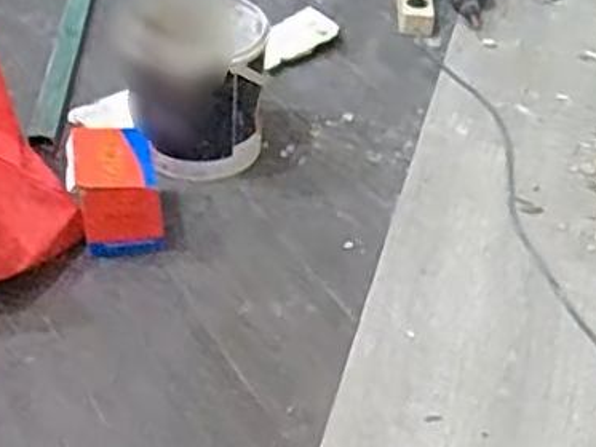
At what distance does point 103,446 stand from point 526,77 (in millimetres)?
901

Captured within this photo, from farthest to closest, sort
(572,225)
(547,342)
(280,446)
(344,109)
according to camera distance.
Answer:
(344,109)
(572,225)
(547,342)
(280,446)

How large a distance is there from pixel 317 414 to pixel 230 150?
1.388 feet

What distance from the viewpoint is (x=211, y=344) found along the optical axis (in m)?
1.050

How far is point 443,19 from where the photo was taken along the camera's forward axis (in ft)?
5.094

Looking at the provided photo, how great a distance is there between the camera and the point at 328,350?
1.040m

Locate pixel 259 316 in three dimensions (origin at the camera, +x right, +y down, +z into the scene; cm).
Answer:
(-4.5, 11.0, 108.2)

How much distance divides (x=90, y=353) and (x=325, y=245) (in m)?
0.320

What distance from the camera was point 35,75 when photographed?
1380mm

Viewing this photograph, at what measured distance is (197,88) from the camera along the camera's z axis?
47.49 inches

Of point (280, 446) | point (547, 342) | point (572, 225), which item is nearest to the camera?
point (280, 446)

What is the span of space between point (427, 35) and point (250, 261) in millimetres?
598

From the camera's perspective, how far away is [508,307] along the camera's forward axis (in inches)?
43.10

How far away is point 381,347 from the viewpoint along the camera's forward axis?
3.428 feet

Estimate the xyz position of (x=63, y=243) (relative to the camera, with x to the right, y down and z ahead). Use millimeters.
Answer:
(-278, 25, 1120)

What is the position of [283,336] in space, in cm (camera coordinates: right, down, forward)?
(-1.6, 12.9, 105.8)

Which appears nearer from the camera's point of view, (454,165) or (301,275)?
(301,275)

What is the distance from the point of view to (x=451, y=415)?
974mm

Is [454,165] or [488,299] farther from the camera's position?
[454,165]

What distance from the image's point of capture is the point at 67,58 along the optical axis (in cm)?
144.8

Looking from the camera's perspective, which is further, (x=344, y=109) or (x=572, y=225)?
(x=344, y=109)

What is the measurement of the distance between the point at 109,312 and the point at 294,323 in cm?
21.5

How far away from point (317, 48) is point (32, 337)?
2.273ft
